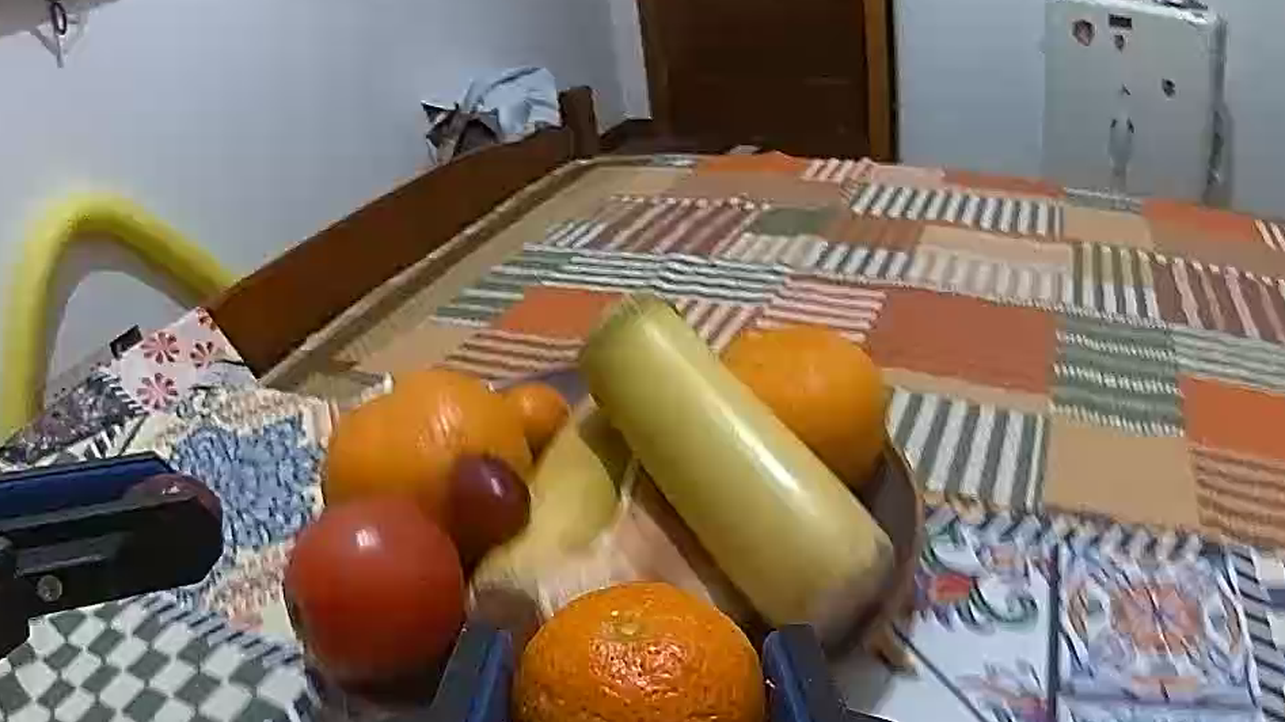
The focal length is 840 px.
Q: Which of the tomato at (x=375, y=588) or the small dark red fruit at (x=489, y=493) would a compact lightbox more easily hold for photographing?
A: the small dark red fruit
Q: Which direction should the tomato at (x=375, y=588) be nudged, right or left, to bring it sideways toward the long pale-yellow cylinder-shaped fruit at (x=734, y=478) in the picture?
A: right
Q: To keep the long pale-yellow cylinder-shaped fruit at (x=734, y=478) from colliding with the small dark red fruit at (x=489, y=493), which sideways direction in the image should it not be moved, left or right?
A: left
